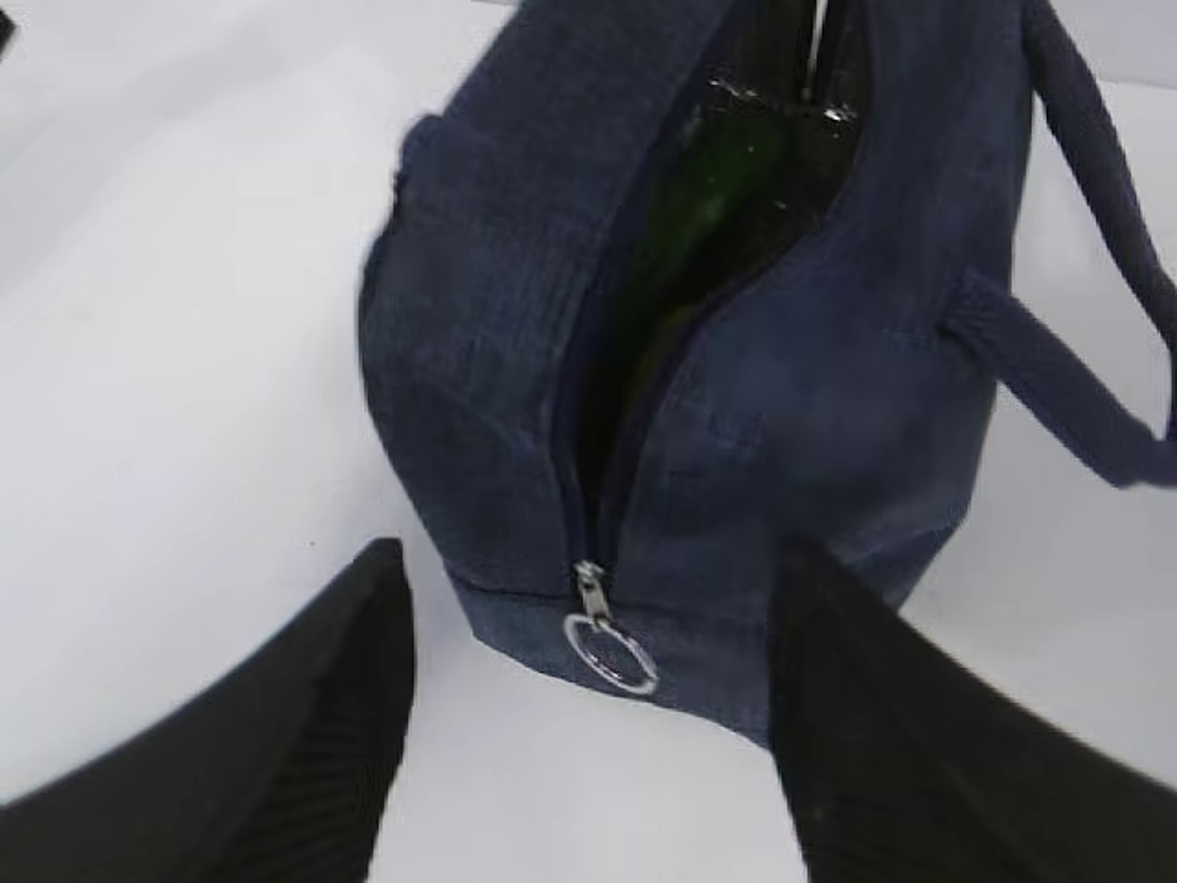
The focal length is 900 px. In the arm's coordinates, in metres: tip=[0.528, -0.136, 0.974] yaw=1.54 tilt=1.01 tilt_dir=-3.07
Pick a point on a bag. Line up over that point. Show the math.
Bag: at (815, 403)
Where the gripper would land: (684, 825)
Gap right in the image: about 0.041 m
Gap up in the image: about 0.051 m
Image right, in the arm's axes = (cos(yaw), sin(yaw)) = (cos(1.54), sin(1.54)) = (0.031, 1.000)
Image up, in the arm's axes = (-sin(yaw), cos(yaw)) = (-1.000, 0.031)
Move = gap right * image right + gap up * image up = 0.041 * (0.031, 1.000) + 0.051 * (-1.000, 0.031) = (-0.050, 0.043) m
New position = tip + move = (0.528, -0.136) + (-0.050, 0.043) = (0.478, -0.093) m
Length of the move = sqrt((-0.050)^2 + 0.043^2) = 0.066 m
Lined up before the move (within 0.02 m)? 0.066 >= 0.02, so no
